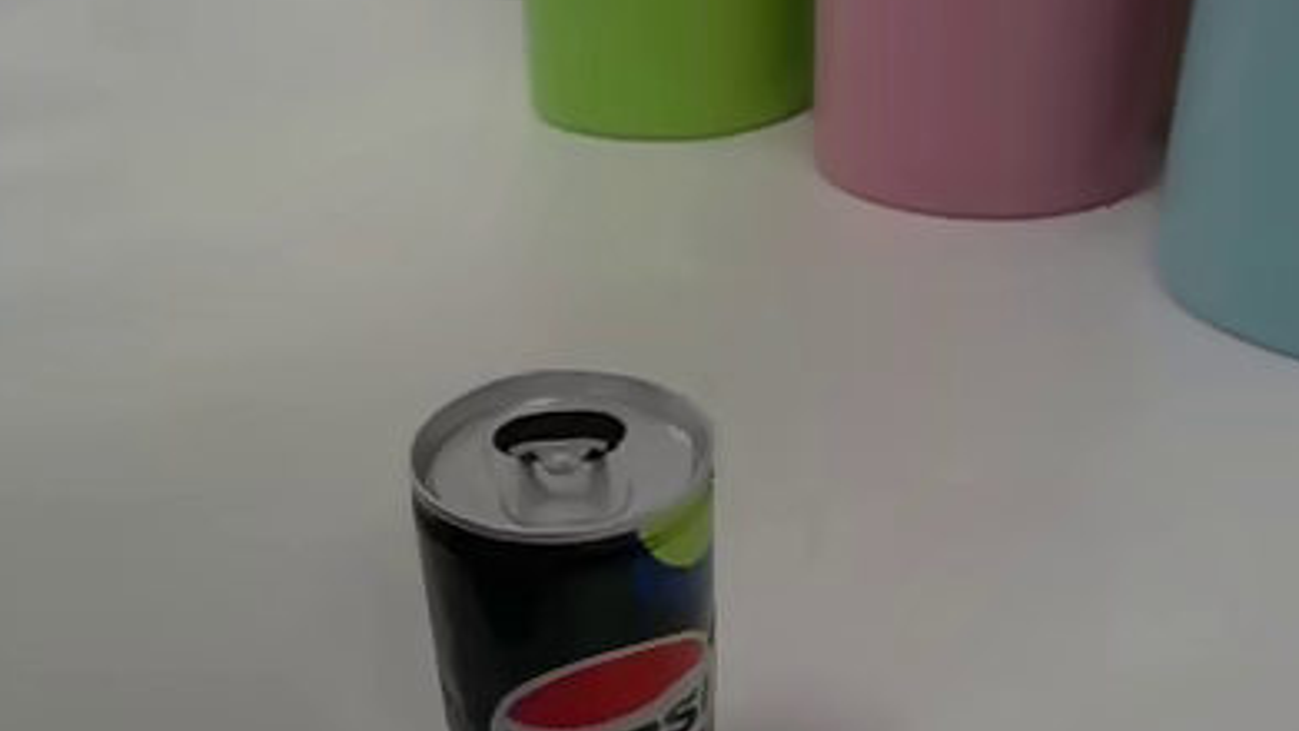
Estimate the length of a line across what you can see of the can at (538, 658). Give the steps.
True span ≈ 5.0 cm
Opposite edges: (436, 660), (715, 655)
Span in pixels = √((715 − 436)² + (660 − 655)²) = 279 px
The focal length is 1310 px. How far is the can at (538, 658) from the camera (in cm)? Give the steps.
Distance = focal length × true span / span in pixels = 1310 × 5.0 / 279 = 23.5 cm
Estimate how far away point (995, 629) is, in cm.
33.3
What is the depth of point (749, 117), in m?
0.65
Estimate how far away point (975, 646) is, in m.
0.33
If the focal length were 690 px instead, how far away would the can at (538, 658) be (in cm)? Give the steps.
Distance = focal length × true span / span in pixels = 690 × 5.0 / 279 = 12.4 cm
